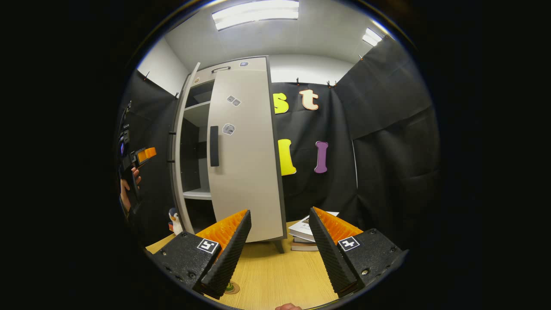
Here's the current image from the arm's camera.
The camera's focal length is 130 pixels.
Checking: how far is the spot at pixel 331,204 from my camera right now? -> It's roughly 1015 millimetres from the lens.
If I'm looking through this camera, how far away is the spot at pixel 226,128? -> Depth: 394 millimetres.
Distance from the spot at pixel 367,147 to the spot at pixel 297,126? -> It comes to 604 millimetres.
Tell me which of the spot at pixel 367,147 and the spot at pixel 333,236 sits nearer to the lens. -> Looks like the spot at pixel 333,236.
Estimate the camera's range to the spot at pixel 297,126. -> 960 millimetres or so.
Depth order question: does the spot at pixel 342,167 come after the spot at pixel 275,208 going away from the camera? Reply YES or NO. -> YES
